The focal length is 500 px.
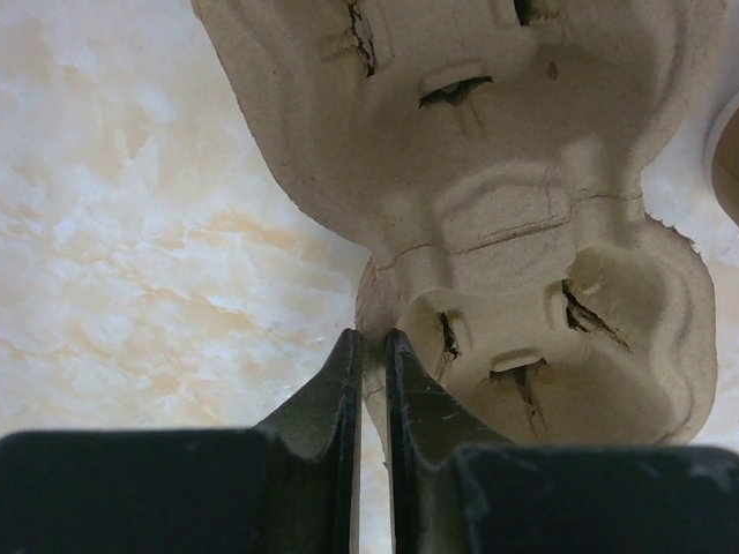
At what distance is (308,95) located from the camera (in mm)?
113

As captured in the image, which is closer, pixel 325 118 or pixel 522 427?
pixel 325 118

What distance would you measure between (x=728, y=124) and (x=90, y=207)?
10.05 inches

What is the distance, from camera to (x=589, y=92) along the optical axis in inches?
4.52

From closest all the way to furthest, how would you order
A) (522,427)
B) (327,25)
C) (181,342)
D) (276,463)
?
(276,463) → (327,25) → (522,427) → (181,342)

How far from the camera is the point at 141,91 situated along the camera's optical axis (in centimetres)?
19.5

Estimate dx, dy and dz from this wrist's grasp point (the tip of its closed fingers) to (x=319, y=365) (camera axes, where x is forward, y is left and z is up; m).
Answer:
(0.106, 0.027, -0.026)

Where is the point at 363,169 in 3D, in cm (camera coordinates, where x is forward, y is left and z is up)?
(12.1, 0.2, 2.6)

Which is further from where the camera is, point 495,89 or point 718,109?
point 718,109

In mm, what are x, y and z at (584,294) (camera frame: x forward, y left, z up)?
(147, -64, -5)

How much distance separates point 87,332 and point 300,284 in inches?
4.73

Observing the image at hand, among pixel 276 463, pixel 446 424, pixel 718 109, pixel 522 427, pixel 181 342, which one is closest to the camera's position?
pixel 276 463

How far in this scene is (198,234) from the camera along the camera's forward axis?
0.224m

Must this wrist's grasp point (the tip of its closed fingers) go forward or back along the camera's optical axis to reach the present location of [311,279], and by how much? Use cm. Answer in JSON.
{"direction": "forward", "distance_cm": 8.1}

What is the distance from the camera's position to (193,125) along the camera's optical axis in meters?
0.200

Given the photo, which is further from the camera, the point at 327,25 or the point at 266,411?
the point at 266,411

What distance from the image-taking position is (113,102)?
19.8cm

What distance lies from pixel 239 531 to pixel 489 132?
0.107 m

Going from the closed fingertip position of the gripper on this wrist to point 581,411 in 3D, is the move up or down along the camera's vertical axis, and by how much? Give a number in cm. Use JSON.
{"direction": "down", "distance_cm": 2.2}

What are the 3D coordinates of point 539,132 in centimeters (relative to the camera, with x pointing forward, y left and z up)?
(11.5, -4.0, 3.4)

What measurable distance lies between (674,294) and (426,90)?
0.270ft

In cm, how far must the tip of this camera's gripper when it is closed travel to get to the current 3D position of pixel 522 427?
5.4

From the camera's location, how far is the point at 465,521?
0.032 metres

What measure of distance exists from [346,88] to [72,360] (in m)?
0.233

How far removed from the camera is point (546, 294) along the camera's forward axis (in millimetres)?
146

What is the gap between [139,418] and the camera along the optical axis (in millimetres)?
287

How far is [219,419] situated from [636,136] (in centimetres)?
25.0
